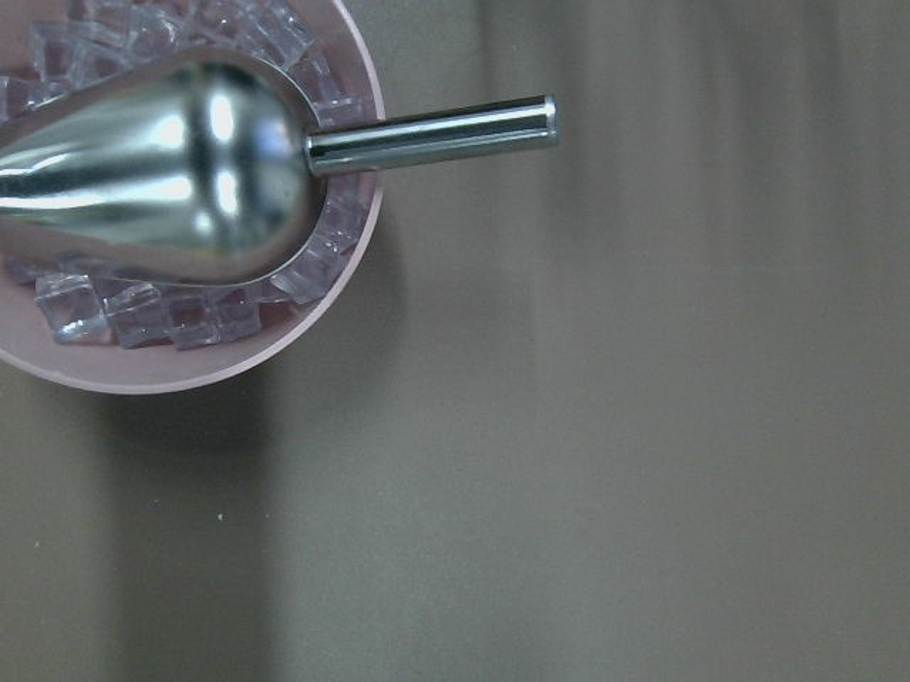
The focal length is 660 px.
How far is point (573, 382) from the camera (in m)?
0.370
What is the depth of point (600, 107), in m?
0.364
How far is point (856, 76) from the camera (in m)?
0.373
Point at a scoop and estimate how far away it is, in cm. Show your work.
Location: (181, 169)
Opposite edges: (260, 277), (285, 76)
Apparent size = √((285 − 260)² + (277 − 76)²) = 203 px
Physical size ≈ 8.0 cm
Distance from the camera = focal length × physical size ÷ apparent size = 660 × 8.0 ÷ 203 = 26.0 cm
